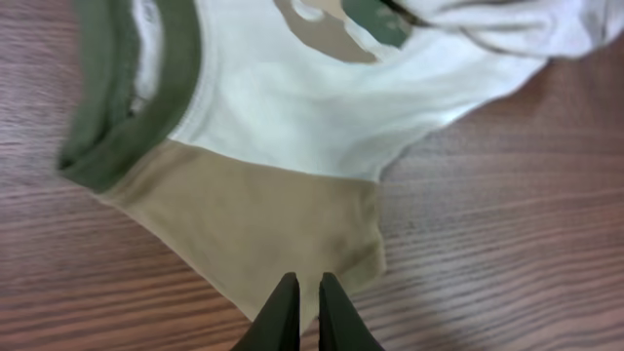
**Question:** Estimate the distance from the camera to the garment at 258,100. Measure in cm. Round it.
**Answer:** Around 15 centimeters.

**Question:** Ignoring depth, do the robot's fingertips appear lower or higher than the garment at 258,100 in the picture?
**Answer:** The robot's fingertips are lower in the picture.

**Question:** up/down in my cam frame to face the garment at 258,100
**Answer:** Looks like up.

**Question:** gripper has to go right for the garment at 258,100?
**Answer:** no

